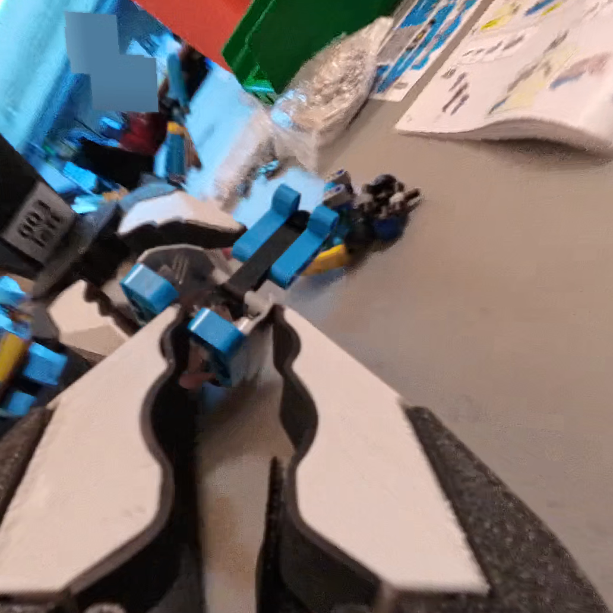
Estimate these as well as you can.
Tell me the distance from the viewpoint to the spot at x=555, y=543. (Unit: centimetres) Roughly 7.1 cm.
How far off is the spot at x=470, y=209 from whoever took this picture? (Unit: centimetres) Roughly 26.2 cm.
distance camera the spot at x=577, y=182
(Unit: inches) About 8.7 in from the camera.
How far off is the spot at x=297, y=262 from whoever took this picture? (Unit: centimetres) 16.6 cm.
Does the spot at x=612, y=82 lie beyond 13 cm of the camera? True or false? true
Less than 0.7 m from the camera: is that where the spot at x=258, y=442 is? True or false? true
